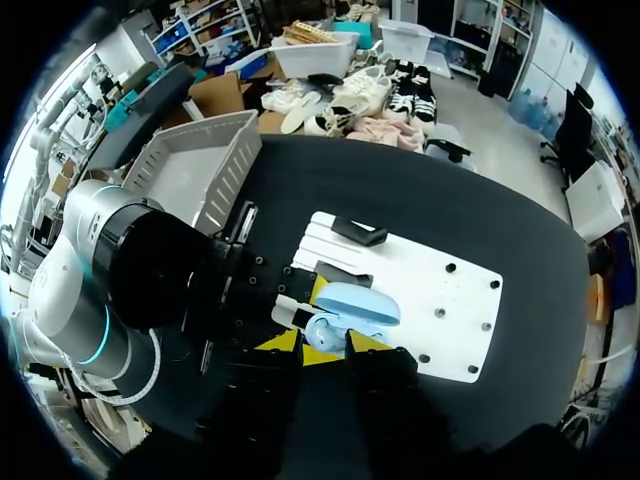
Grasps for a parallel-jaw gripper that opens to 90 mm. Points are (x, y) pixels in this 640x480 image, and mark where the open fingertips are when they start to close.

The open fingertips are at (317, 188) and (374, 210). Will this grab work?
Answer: No

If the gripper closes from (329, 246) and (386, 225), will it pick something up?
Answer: No

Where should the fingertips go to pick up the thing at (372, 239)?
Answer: [[352, 250], [364, 222]]

